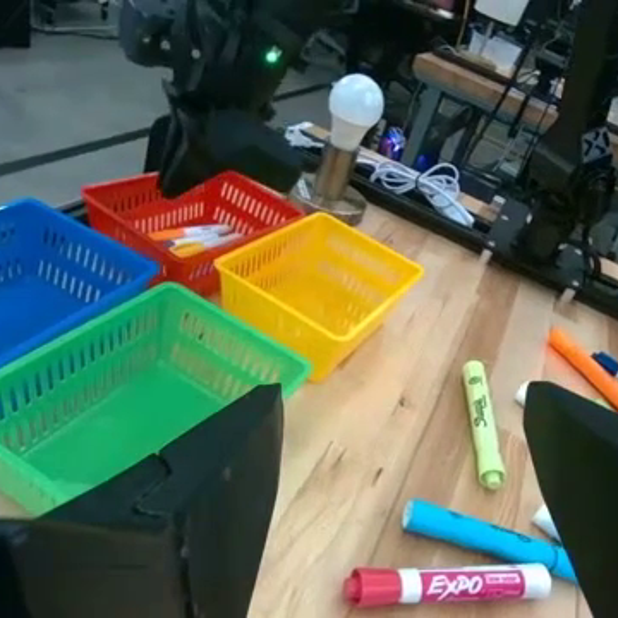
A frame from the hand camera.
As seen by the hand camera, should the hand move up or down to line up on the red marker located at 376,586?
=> Go down to aim at the red marker located at 376,586.
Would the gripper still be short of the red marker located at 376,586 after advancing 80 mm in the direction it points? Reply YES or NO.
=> YES
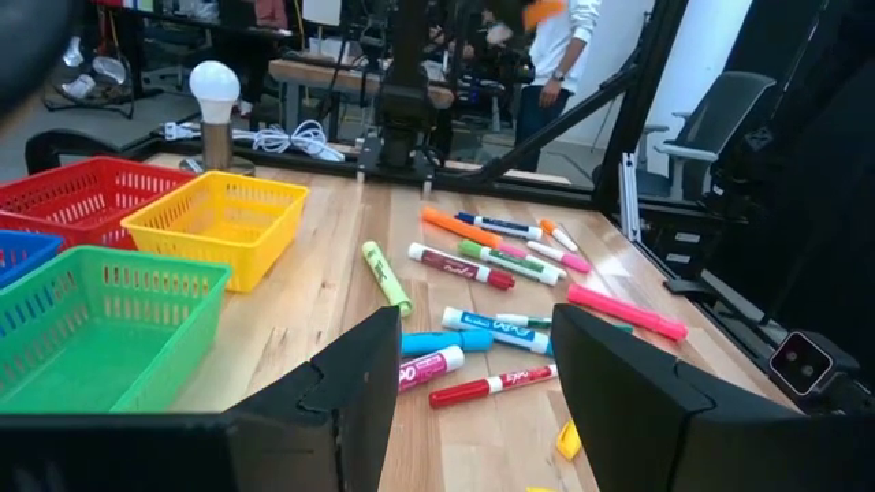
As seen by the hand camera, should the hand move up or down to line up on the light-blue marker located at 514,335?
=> Go down to aim at the light-blue marker located at 514,335.
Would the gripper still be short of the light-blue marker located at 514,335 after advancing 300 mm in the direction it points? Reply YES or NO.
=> NO
